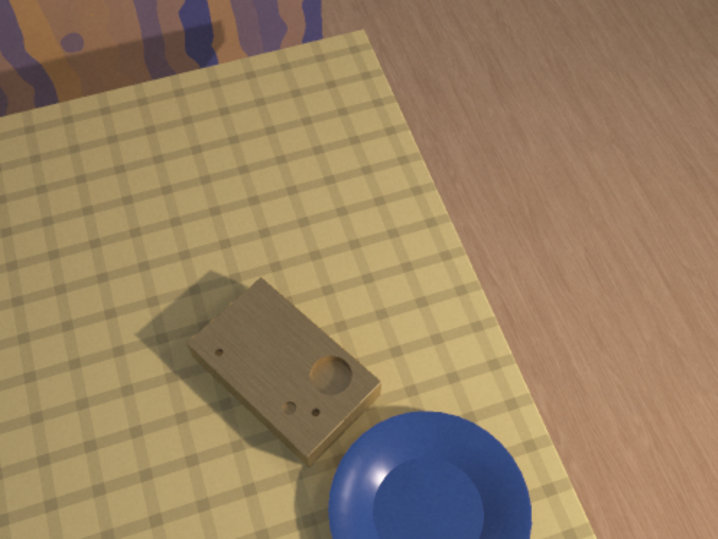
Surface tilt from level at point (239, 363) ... 0 deg
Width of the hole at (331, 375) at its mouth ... 3.1 cm
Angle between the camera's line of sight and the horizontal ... 61 deg
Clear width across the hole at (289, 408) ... 1.0 cm
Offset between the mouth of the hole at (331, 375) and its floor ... 0.9 cm
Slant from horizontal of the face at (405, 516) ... 0 deg
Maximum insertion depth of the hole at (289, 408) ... 0.5 cm
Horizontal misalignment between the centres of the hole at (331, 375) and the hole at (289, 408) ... 3.9 cm
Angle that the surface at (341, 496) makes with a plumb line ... 68 deg
